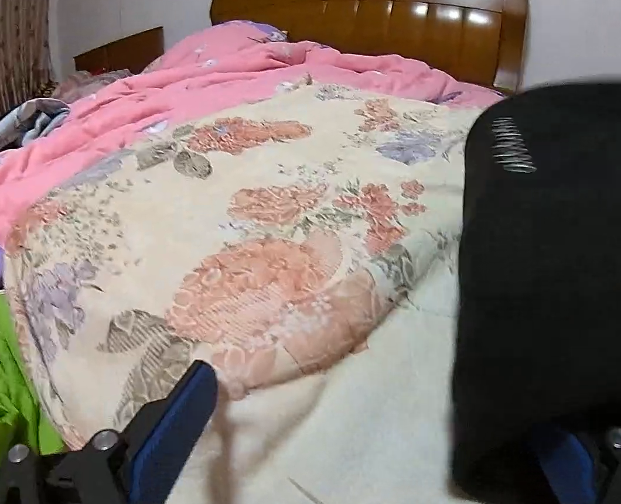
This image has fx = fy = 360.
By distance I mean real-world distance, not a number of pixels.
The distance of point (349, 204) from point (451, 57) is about one hundred fifty-seven centimetres.
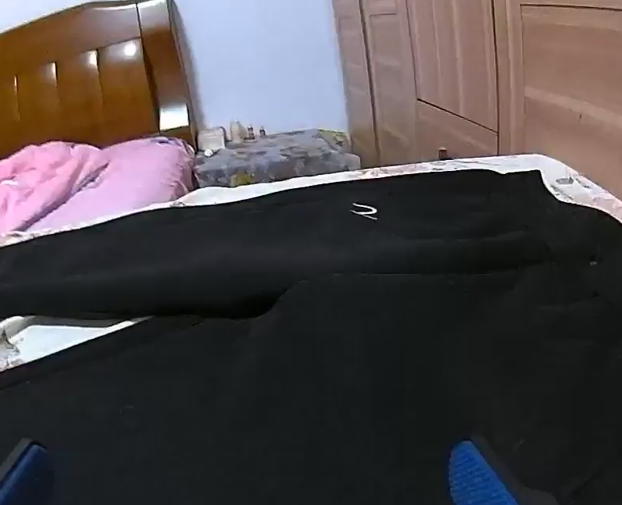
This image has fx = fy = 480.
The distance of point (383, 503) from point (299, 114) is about one hundred ninety centimetres.
